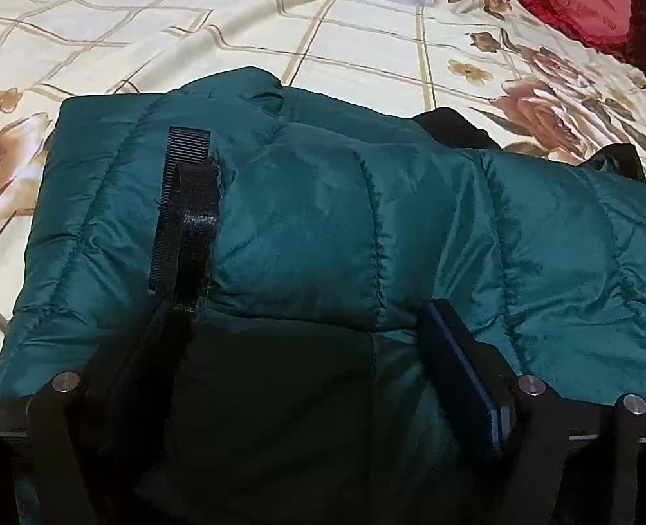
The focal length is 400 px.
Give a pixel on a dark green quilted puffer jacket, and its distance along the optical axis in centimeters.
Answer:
[431, 238], 11.1 centimeters

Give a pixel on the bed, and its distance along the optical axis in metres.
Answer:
(238, 45), 0.285 metres

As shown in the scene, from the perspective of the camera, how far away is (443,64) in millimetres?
320

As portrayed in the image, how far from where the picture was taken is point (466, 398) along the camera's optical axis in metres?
0.082

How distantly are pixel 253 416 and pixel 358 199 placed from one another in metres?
0.061

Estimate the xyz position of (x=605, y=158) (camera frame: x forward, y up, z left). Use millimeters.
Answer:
(223, 65, -203)

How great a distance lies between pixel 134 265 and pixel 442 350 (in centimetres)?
8.5

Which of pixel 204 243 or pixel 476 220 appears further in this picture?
pixel 476 220

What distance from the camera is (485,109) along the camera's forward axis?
0.283 meters

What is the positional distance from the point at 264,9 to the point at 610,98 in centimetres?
43.5

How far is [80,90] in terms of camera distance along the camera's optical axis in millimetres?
225

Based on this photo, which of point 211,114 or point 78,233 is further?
point 211,114

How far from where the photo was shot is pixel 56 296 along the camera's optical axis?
96mm

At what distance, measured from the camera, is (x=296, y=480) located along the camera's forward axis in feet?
0.268

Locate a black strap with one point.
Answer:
(186, 212)

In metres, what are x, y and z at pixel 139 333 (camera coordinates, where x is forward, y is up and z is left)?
(0.084, -0.018, 0.042)

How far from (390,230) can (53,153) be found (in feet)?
0.422

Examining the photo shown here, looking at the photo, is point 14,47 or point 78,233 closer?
point 78,233

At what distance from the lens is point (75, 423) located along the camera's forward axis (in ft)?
0.205

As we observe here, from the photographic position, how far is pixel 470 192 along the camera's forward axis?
0.381ft
